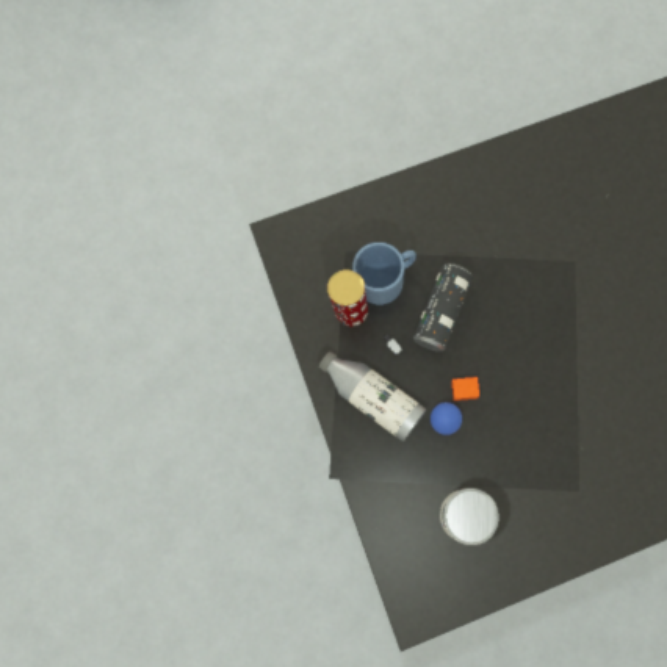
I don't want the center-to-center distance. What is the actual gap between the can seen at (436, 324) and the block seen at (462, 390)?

48 millimeters.

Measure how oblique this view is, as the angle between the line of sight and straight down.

14 degrees.

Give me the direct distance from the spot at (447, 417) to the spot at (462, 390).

56 millimeters.

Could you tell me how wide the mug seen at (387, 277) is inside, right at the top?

70 millimeters.

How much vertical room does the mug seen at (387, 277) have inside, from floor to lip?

76 millimeters.

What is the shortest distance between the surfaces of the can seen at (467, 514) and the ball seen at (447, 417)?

83 millimeters.

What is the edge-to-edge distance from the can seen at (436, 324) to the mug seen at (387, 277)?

44 millimeters.

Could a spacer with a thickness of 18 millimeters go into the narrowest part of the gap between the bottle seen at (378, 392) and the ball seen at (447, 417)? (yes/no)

No.

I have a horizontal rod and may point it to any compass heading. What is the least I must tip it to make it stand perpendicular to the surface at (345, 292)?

89 degrees.

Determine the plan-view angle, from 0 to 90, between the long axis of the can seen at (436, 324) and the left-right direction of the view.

67 degrees.

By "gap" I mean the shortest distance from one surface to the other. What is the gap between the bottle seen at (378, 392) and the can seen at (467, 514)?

104 millimeters.

